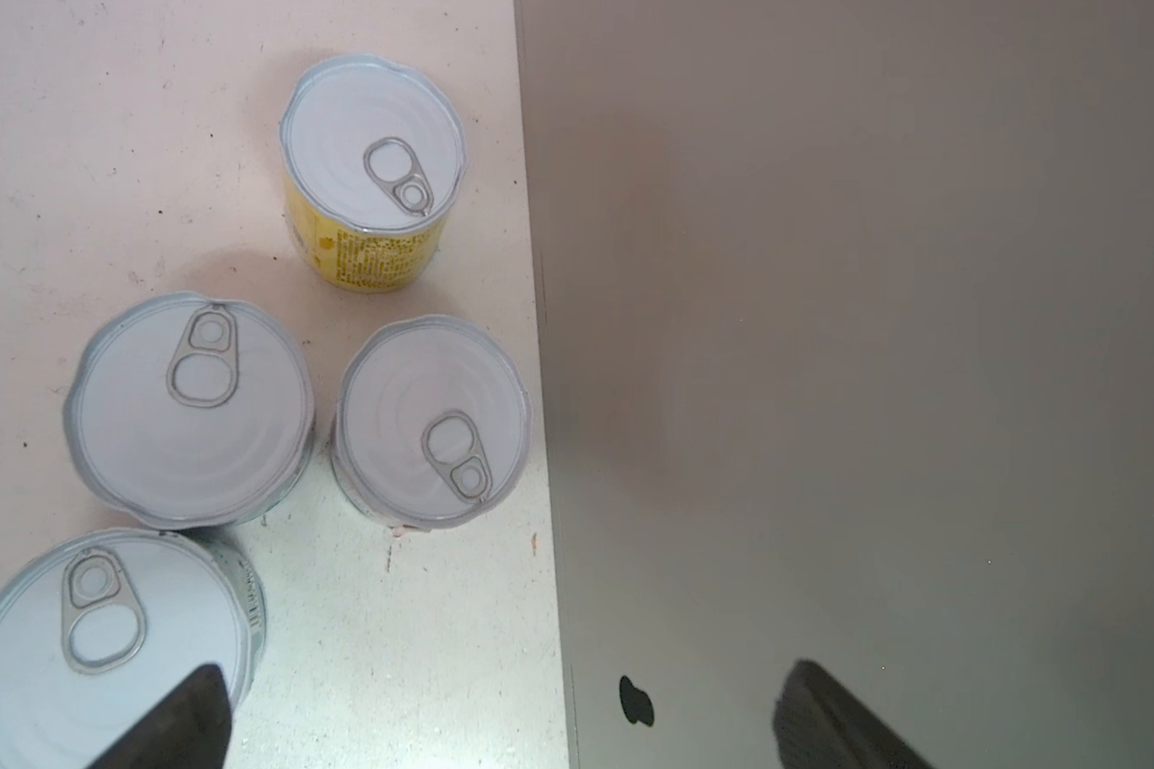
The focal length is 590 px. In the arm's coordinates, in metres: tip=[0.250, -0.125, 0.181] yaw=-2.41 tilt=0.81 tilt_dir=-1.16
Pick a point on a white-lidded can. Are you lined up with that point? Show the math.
White-lidded can: at (434, 401)
Where the gripper would land if lowered vertically: (368, 616)
Offset right in the picture: about 0.013 m
Offset up in the picture: about 0.074 m
Picture right, in the arm's axes = (cos(yaw), sin(yaw)) = (cos(-2.41), sin(-2.41)) = (-0.744, -0.668)
Picture up, in the arm's axes = (-sin(yaw), cos(yaw)) = (0.668, -0.744)
Move = offset right * picture right + offset up * picture up = 0.013 * (-0.744, -0.668) + 0.074 * (0.668, -0.744) = (0.040, -0.064) m
Goal = tip + move = (0.250, -0.125) + (0.040, -0.064) = (0.290, -0.189) m
Distance to move = sqrt(0.040^2 + (-0.064)^2) = 0.075 m
Lined up (within 0.02 m)? 0.075 >= 0.02, so no
